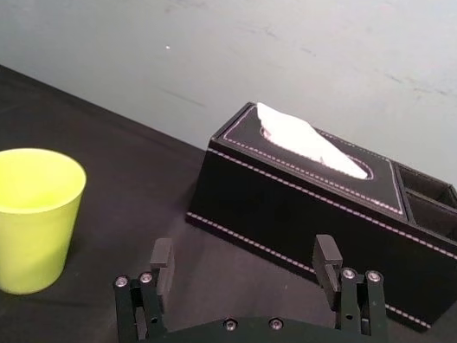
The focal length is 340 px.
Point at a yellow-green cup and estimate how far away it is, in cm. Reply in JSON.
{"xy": [24, 215], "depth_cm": 17.8}
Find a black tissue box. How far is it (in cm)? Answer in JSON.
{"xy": [340, 205], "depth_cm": 27.3}
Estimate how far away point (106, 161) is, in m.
0.379
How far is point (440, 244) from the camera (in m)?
0.258
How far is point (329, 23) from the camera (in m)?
0.575
